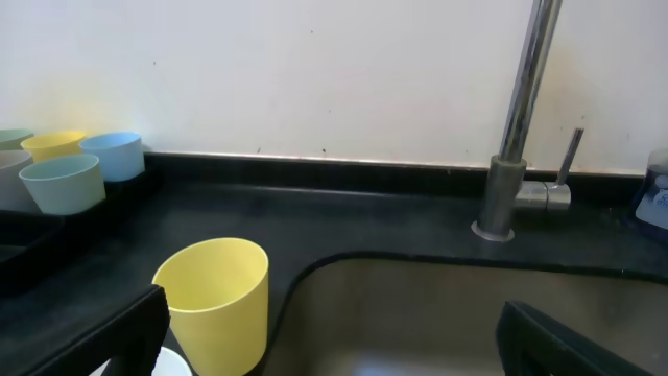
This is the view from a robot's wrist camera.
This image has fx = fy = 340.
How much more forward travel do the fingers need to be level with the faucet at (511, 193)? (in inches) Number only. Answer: 10.4
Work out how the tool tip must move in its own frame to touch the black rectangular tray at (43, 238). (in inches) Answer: left 11.7, down 5.0, forward 8.0
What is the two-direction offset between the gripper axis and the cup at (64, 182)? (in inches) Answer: left 11.8, down 3.6
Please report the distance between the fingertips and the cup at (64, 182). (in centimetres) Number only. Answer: 40.6
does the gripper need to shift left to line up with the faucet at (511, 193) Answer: No
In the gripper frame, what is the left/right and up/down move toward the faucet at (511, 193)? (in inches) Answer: right 7.6, down 4.1
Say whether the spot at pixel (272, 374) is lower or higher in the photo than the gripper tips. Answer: Lower
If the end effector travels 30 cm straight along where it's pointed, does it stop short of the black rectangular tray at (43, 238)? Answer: No
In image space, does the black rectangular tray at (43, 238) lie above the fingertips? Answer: Yes
